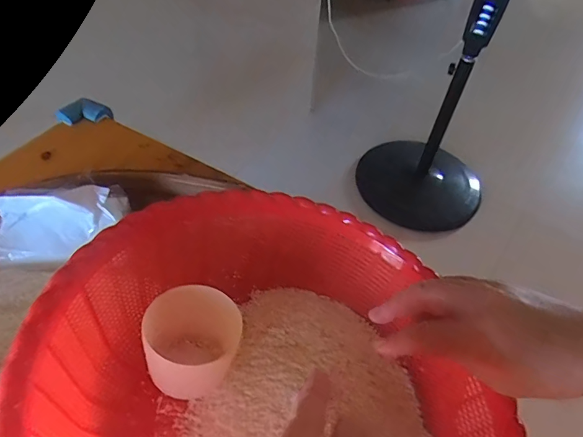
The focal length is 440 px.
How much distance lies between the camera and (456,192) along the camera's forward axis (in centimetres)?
177.1

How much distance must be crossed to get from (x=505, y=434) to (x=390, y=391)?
0.110 meters

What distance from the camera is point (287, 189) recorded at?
2.234 metres

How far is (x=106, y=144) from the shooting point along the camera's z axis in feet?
2.248

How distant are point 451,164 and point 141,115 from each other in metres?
1.387

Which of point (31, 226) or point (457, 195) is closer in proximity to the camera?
point (31, 226)

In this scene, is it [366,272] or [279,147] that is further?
[279,147]

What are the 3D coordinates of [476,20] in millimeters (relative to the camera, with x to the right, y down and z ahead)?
(537, -575, 1268)

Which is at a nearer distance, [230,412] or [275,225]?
[230,412]

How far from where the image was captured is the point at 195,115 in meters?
2.005

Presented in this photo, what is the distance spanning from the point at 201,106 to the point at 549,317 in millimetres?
1870

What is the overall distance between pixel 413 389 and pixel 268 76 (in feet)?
5.358

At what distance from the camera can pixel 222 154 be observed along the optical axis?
214.2 cm

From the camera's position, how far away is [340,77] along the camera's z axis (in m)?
1.745

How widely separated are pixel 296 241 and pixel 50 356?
0.830ft

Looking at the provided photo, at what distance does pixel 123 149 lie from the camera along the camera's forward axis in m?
0.680

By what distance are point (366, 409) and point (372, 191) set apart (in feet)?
4.567

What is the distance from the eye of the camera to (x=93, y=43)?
1.592m

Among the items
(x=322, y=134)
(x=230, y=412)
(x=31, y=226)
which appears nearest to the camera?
(x=230, y=412)

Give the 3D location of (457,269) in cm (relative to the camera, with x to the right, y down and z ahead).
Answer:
(67.3, 20.8, 176.7)

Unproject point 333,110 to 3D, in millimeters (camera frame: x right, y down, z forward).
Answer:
(185, -472, 1898)

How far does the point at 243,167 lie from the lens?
2.151 metres

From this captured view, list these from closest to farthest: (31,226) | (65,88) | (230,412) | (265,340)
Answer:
(230,412), (265,340), (31,226), (65,88)
